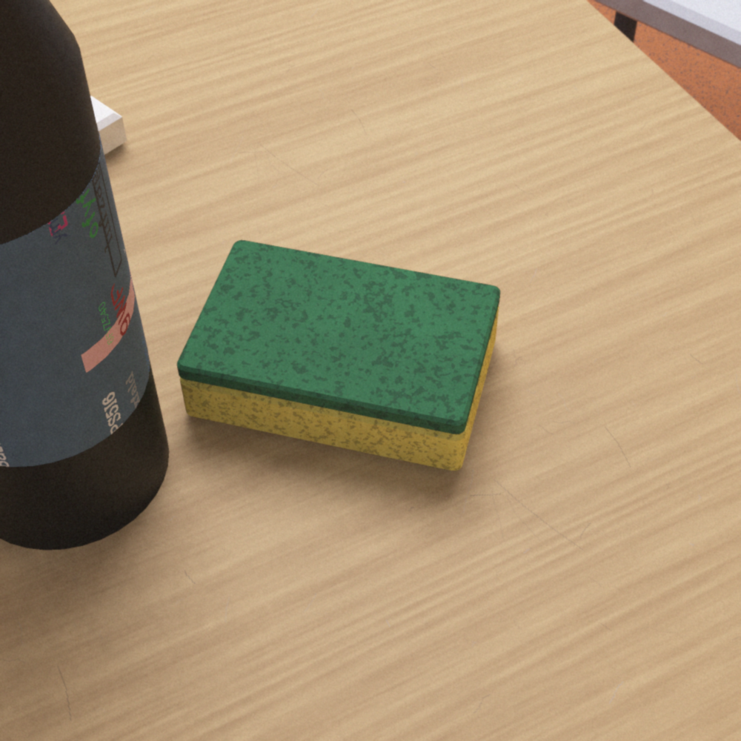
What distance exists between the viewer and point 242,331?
0.36m

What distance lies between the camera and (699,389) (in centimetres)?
37.9

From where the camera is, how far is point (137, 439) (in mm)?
332

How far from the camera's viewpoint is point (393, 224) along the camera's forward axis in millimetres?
427

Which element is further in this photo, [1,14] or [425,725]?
[425,725]

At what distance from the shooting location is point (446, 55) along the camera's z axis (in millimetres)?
489

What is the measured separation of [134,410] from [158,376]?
6.0cm

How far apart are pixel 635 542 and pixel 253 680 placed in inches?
4.39

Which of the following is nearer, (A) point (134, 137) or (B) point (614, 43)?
(A) point (134, 137)

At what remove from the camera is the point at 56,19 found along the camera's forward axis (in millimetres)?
254

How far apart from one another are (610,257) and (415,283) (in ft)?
0.26

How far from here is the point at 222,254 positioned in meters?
0.42

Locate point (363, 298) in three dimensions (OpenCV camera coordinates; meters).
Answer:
(-0.002, -0.022, 0.371)

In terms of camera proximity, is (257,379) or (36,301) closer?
(36,301)

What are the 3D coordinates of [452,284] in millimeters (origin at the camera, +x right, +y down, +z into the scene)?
(25, -26, 375)

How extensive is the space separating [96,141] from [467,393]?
129 millimetres

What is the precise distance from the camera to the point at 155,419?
343 millimetres
